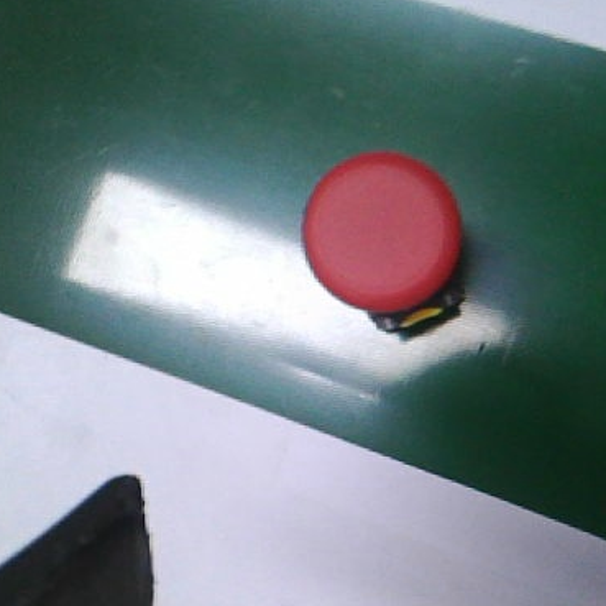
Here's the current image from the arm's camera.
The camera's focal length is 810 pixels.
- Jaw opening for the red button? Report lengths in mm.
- 35 mm
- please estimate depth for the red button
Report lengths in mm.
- 180 mm
